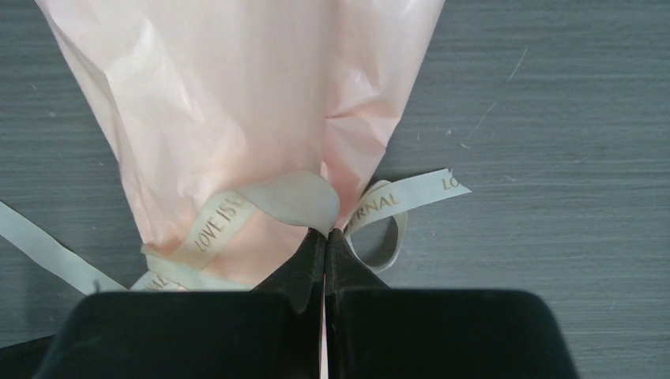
Distance of the point at <20, 215> from the lens? Round it. Answer in a sentence.
=> It's roughly 27 centimetres from the lens.
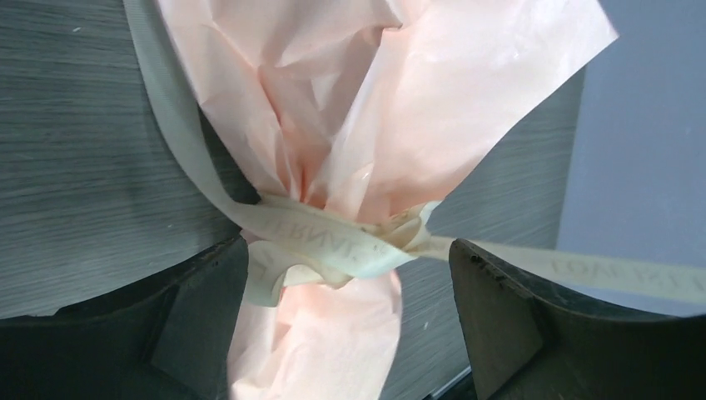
Distance of the point at <213, 199> from the lens? Round it. Answer in a sentence.
=> It's roughly 20 centimetres from the lens.
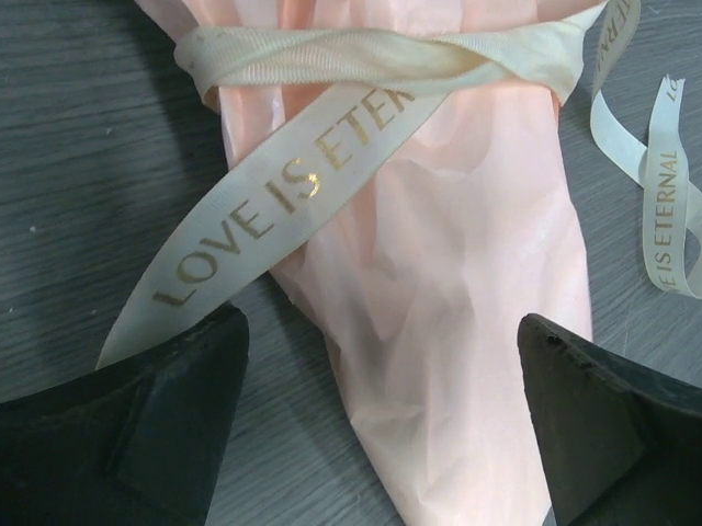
Distance of the point at <462, 98> from the lens? Round it. Answer in a sentence.
=> It's roughly 14 centimetres from the lens.
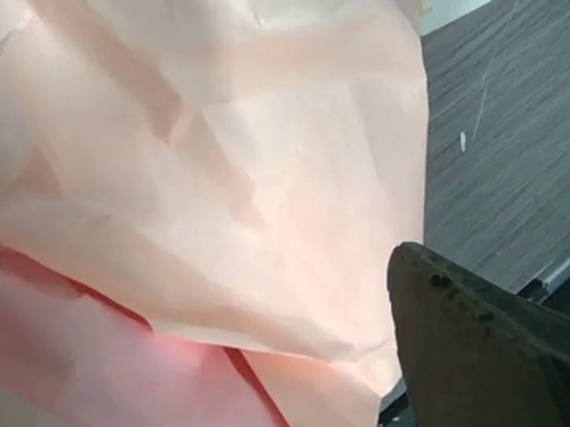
Distance of the point at <425, 13> from the lens? Round it. Answer in a sentence.
=> It's roughly 25 centimetres from the lens.
